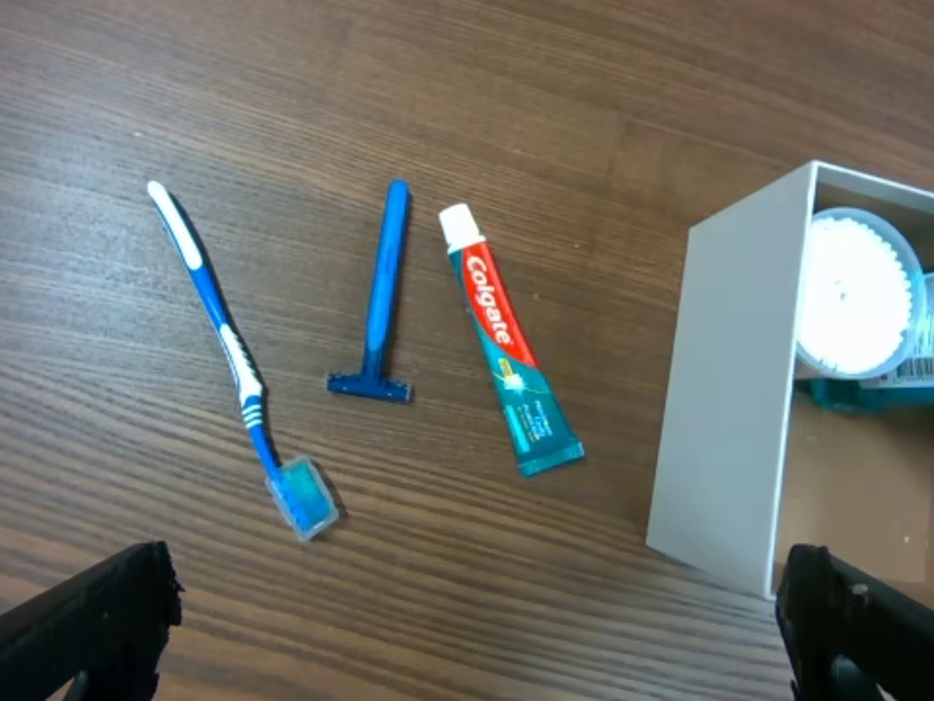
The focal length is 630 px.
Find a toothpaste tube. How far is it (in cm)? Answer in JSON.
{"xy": [545, 444], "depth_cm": 32.8}
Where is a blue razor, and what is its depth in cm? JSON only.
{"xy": [368, 382], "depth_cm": 31.6}
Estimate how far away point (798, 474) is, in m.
0.365
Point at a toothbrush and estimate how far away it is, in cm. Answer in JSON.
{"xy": [298, 489], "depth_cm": 30.2}
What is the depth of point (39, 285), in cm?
30.0
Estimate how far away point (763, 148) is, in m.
0.385
